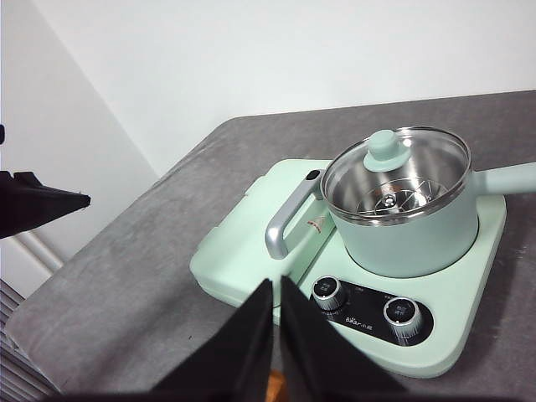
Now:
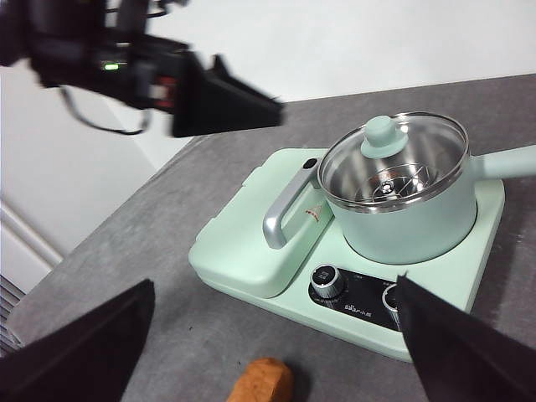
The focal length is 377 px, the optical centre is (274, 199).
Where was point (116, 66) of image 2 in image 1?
moved
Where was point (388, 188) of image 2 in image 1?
[390, 201]
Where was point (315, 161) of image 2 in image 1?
[318, 172]
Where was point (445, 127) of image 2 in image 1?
[448, 142]
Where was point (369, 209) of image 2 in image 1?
[371, 222]
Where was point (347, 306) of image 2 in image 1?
[348, 319]
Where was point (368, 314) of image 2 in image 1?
[369, 327]
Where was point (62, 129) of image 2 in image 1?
[66, 134]
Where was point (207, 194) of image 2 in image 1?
[209, 202]
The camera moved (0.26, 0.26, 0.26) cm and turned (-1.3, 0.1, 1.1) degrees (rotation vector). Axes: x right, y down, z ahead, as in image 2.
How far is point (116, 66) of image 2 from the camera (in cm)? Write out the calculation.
Same point in image 1: it moved, so can't triangulate
Depth by eye ≈ 28.7 cm
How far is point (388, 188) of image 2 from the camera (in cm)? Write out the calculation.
Same point in image 1: (390, 201)
Lens distortion: small
Corrected for the turn = (390, 201) rotated by (1.3, -0.1, -1.1) degrees = (389, 190)
Shift in y = 190 − 188 = 2 px, too small to triangulate
Depth by eye ≈ 39.5 cm
